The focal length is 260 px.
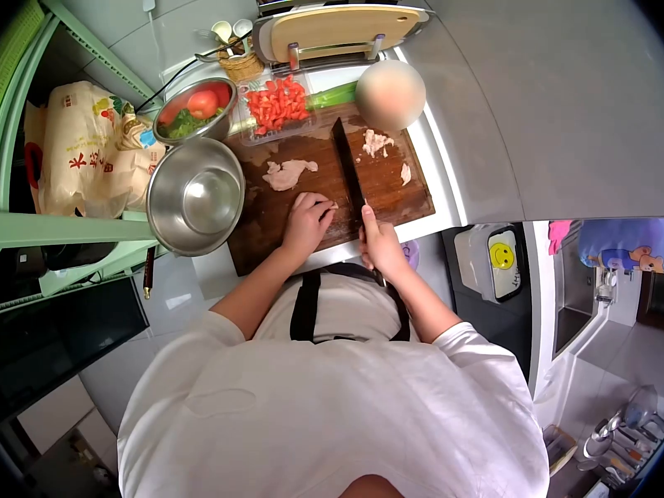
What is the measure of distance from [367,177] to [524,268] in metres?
0.626

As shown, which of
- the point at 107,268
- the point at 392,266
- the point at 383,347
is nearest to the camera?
the point at 383,347

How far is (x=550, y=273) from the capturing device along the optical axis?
0.581m

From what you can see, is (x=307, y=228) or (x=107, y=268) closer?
(x=307, y=228)

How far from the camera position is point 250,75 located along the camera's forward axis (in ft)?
1.525

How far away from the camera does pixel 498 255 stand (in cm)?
77.7

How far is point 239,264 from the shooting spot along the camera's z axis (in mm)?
484

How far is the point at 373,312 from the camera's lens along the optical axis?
0.351 metres

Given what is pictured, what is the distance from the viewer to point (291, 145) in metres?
0.485

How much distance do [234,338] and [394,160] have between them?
452mm

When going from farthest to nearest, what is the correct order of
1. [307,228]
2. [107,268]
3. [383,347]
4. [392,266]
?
1. [107,268]
2. [307,228]
3. [392,266]
4. [383,347]

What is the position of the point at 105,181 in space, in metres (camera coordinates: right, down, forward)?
(-0.433, -0.128, 0.332)

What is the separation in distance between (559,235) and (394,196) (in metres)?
0.575

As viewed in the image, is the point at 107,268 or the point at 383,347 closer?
the point at 383,347

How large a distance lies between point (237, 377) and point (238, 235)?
338 mm

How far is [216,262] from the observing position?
486 millimetres

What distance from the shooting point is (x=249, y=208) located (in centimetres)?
48.8

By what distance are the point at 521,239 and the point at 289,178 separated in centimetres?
72.0

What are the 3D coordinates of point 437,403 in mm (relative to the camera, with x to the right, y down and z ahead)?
(91, 133, 177)

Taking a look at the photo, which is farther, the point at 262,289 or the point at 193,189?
the point at 193,189

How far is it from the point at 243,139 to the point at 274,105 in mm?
95

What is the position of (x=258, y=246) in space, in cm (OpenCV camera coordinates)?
(-14.3, -0.4, 48.6)

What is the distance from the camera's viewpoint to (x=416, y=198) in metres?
0.515
